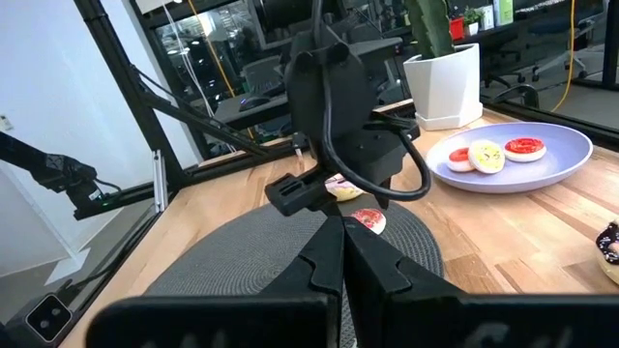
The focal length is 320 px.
In the left-right direction, the lavender plate at column 523, row 180 is displaced from the claw by 25 cm to the right.
The approach-axis offset between the TCP and the lavender plate at column 523, row 180 is 27 cm.
